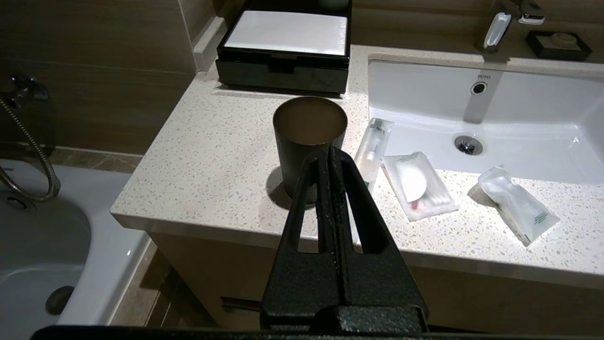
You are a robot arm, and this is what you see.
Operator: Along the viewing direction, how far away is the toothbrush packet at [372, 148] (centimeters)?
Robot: 43.9
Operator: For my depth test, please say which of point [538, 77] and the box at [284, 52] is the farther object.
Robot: point [538, 77]
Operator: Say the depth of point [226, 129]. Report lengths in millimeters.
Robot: 468
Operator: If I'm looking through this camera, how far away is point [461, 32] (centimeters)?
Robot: 67.4
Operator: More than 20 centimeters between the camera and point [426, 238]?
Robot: Yep.
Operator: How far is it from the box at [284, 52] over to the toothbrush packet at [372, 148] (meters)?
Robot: 0.215
